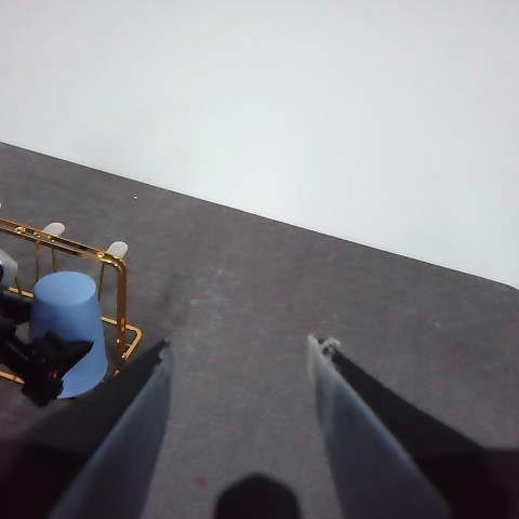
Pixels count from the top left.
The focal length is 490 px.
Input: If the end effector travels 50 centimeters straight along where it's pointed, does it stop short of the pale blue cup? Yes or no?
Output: no
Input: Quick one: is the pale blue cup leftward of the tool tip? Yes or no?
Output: yes
